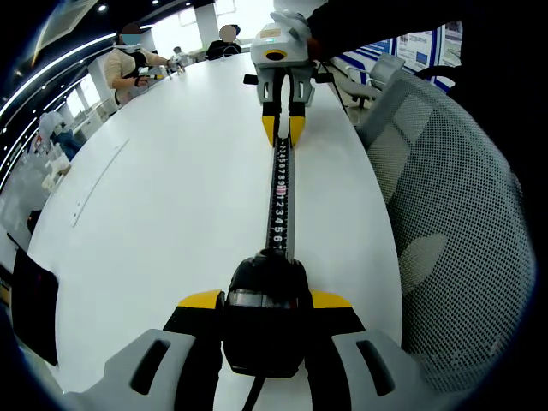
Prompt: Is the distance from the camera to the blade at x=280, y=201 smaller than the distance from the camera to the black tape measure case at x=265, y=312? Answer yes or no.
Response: no

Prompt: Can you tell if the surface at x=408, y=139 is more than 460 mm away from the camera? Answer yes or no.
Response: no

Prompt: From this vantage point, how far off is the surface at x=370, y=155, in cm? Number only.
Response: 27.9

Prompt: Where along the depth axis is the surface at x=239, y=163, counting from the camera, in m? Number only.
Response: 0.265

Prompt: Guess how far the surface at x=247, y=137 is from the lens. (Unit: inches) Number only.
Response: 12.0

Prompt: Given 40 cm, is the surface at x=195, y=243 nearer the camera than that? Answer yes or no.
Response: yes

